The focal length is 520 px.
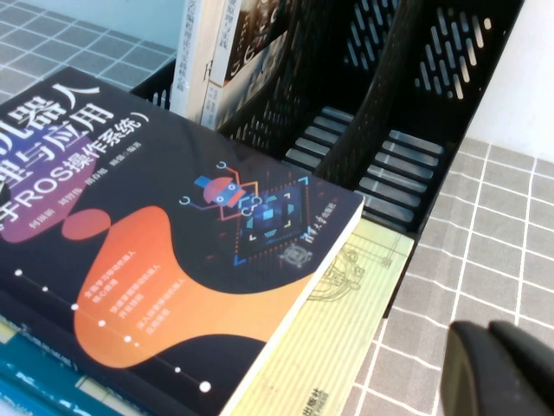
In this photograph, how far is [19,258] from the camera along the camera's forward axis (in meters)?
0.277

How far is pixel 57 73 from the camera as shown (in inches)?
15.61

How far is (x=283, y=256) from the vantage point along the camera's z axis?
292mm

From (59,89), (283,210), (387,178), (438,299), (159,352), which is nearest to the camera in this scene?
(159,352)

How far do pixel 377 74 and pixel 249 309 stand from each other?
25.5cm

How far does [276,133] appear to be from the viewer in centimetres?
51.7

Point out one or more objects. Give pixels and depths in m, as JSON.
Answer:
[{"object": "yellow-green book", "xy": [338, 321], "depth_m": 0.289}, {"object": "dark book", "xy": [157, 225], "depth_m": 0.300}]

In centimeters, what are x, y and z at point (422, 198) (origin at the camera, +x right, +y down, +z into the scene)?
(14.9, -2.2, 53.2)

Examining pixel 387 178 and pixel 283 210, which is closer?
pixel 283 210

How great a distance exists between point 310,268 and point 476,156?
37.7cm

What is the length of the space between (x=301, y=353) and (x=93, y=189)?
155 millimetres

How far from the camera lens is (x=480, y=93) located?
1.681 feet

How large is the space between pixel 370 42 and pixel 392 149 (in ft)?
0.380

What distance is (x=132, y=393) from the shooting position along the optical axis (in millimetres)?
239

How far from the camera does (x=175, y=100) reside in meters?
0.414

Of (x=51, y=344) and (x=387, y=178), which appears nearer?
(x=51, y=344)

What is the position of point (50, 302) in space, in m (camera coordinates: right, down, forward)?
(-0.111, 0.041, 0.262)

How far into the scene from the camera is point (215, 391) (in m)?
0.238
